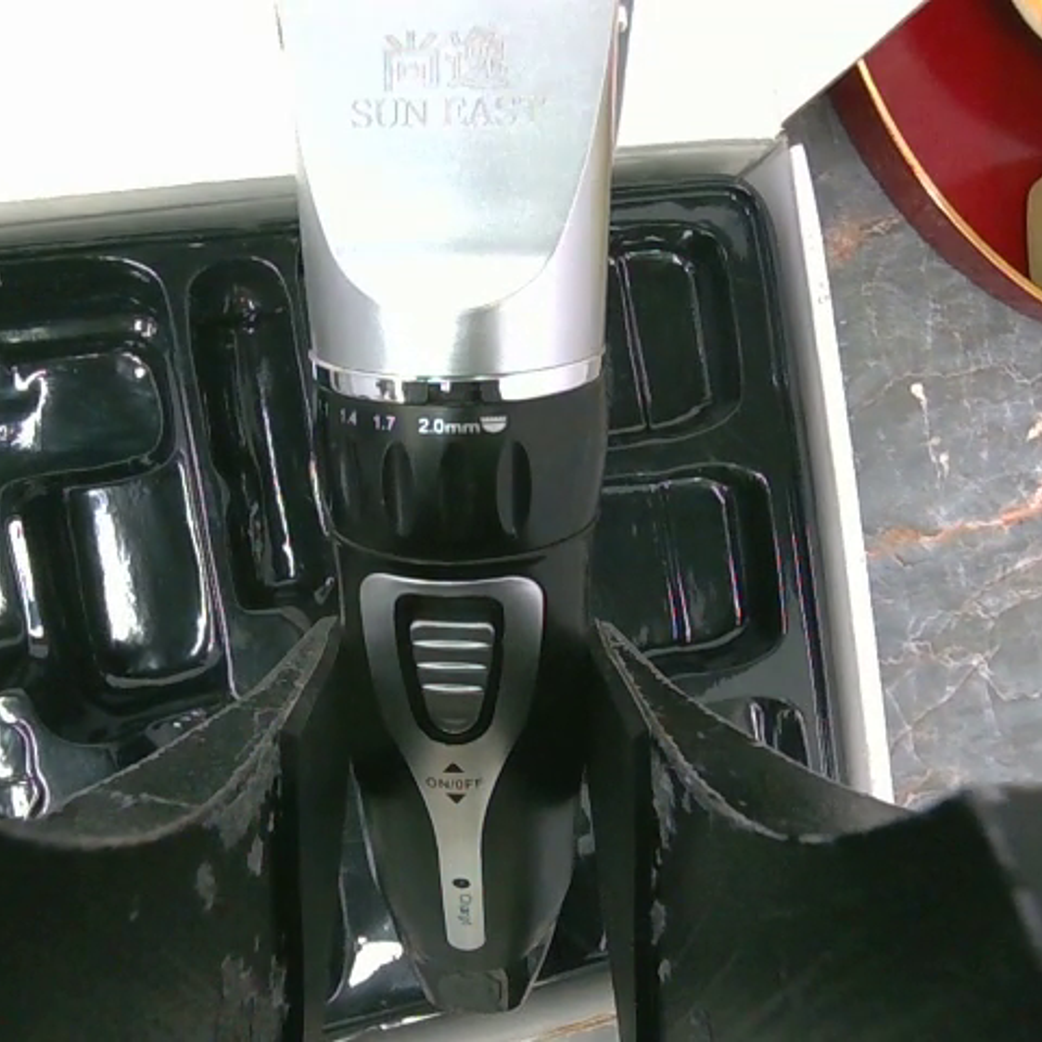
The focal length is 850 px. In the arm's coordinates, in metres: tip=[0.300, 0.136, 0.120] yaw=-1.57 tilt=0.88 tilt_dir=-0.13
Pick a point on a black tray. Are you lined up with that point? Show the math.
Black tray: at (9, 437)
Going straight down, the gripper lands at: (471, 641)
Offset right in the image ≈ -0.097 m
Offset up in the image ≈ 0.041 m
Image right, in the arm's axes = (cos(yaw), sin(yaw)) = (cos(-1.57), sin(-1.57)) = (0.001, -1.000)
Image up, in the arm's axes = (-sin(yaw), cos(yaw)) = (1.000, 0.001)
Move = offset right × image right + offset up × image up = -0.097 × (0.001, -1.000) + 0.041 × (1.000, 0.001) = (0.041, 0.097) m
Target = tip + move = (0.300, 0.136) + (0.041, 0.097) = (0.341, 0.233) m
Distance to move = √(0.041² + 0.097²) = 0.105 m
Lined up (within 0.02 m)? 0.105 ≥ 0.02, so no
